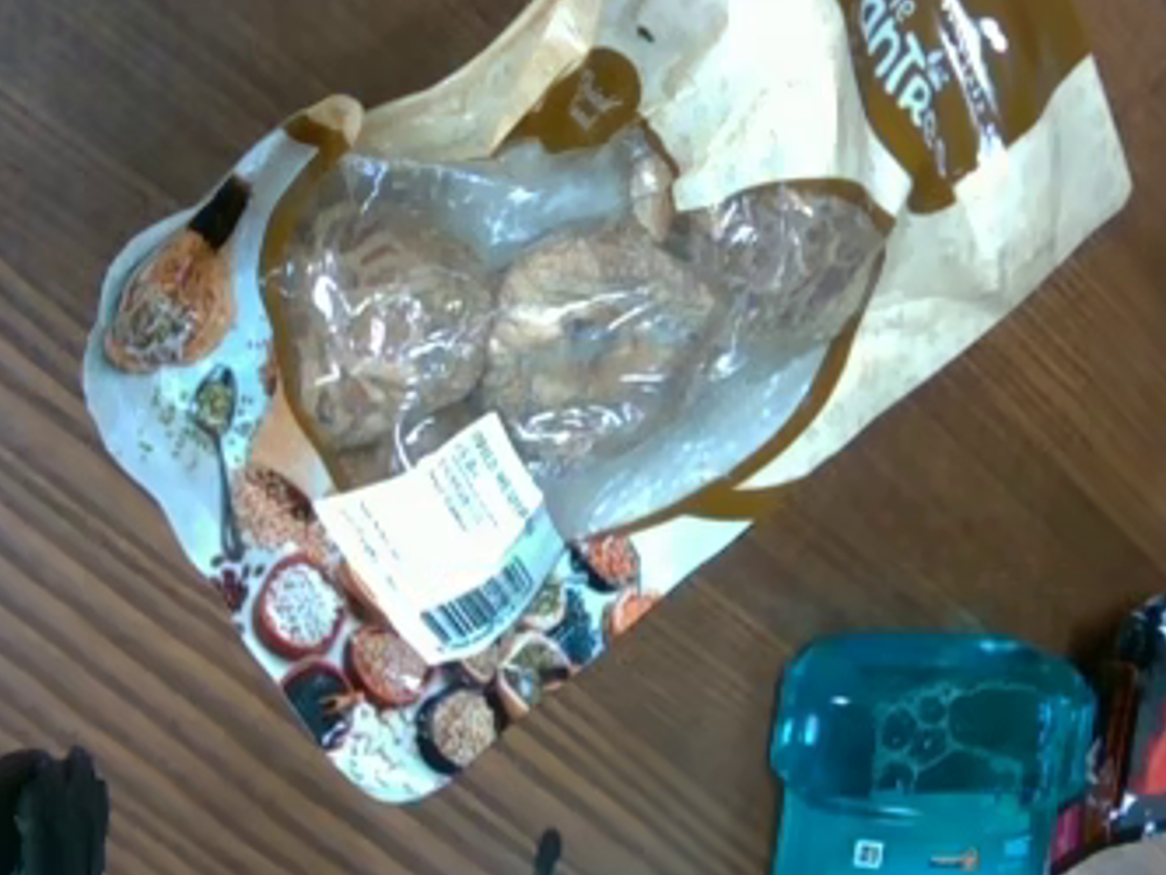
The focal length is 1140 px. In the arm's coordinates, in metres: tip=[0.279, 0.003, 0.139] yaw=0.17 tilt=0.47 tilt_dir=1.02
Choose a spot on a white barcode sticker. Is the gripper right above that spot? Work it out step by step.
White barcode sticker: pixel (446, 533)
Spot straight below the gripper: (434, 521)
Error right in the picture ≈ 0.002 m
Error up in the picture ≈ -0.003 m
Picture right, in the arm's axes = (cos(yaw), sin(yaw)) = (cos(0.17), sin(0.17)) = (0.986, 0.169)
Picture up, in the arm's axes = (-sin(yaw), cos(yaw)) = (-0.169, 0.986)
Move = error right * picture right + error up * picture up = 0.002 * (0.986, 0.169) + (-0.003) * (-0.169, 0.986) = (0.002, -0.003) m
Goal = tip + move = (0.279, 0.003) + (0.002, -0.003) = (0.281, 0.000) m
Length of the move = sqrt(0.002^2 + (-0.003)^2) = 0.004 m
Lined up (within 0.02 m)? 0.004 < 0.02, so yes
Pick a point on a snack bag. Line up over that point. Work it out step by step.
Snack bag: pixel (547, 299)
Spot straight below the gripper: (434, 521)
Error right in the picture ≈ 0.020 m
Error up in the picture ≈ 0.041 m
Picture right, in the arm's axes = (cos(yaw), sin(yaw)) = (cos(0.17), sin(0.17)) = (0.986, 0.169)
Picture up, in the arm's axes = (-sin(yaw), cos(yaw)) = (-0.169, 0.986)
Move = error right * picture right + error up * picture up = 0.020 * (0.986, 0.169) + 0.041 * (-0.169, 0.986) = (0.013, 0.044) m
Goal = tip + move = (0.279, 0.003) + (0.013, 0.044) = (0.292, 0.047) m
Length of the move = sqrt(0.013^2 + 0.044^2) = 0.046 m
Lined up to begin with (within 0.02 m)? 0.046 >= 0.02, so no
